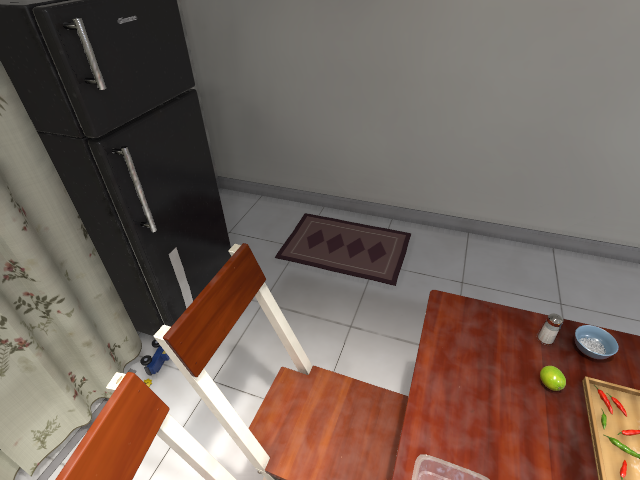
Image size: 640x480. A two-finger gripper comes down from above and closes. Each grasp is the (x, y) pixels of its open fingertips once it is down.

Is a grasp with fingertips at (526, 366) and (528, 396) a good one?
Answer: No

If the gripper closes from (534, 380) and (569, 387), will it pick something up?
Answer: Yes

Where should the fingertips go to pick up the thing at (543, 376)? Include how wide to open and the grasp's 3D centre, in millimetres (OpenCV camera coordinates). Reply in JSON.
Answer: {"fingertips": [[534, 371], [568, 391]], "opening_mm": 74, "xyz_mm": [524, 320, 893]}

